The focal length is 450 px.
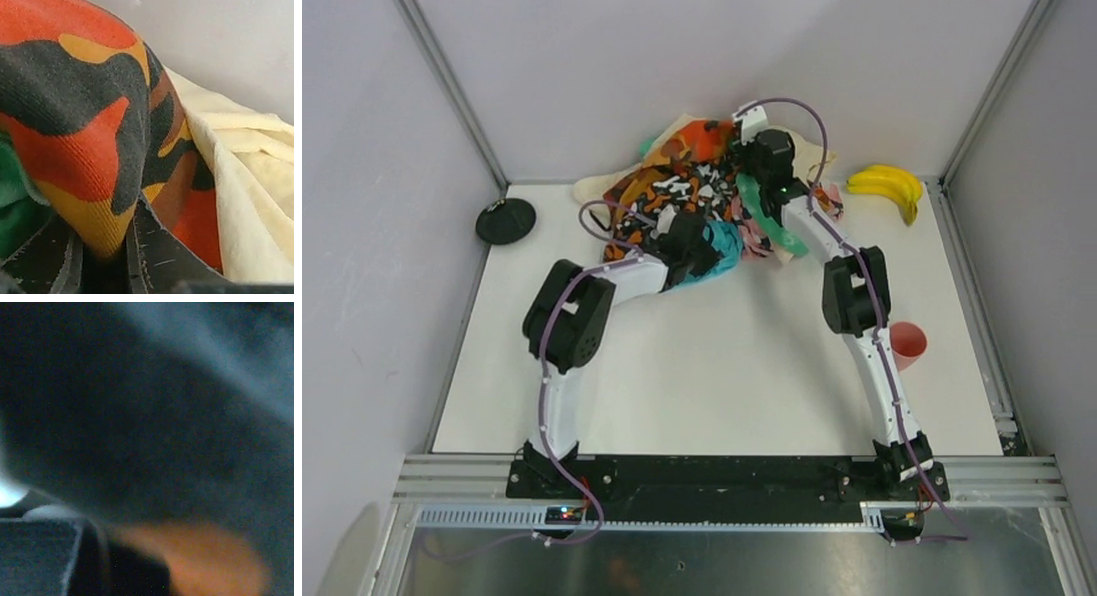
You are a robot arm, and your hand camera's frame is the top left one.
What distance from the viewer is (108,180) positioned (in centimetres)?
10.0

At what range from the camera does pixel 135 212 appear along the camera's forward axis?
11.4 cm

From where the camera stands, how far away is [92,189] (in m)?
0.098

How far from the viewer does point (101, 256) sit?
104mm

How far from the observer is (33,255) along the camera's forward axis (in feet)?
0.289

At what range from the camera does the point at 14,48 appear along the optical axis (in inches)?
3.64

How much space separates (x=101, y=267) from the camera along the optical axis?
10.4cm

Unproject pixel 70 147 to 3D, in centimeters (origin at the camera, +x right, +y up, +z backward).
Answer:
(-1.6, 0.0, -9.4)

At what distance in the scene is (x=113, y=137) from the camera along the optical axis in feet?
0.347

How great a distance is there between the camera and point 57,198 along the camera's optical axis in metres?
0.101
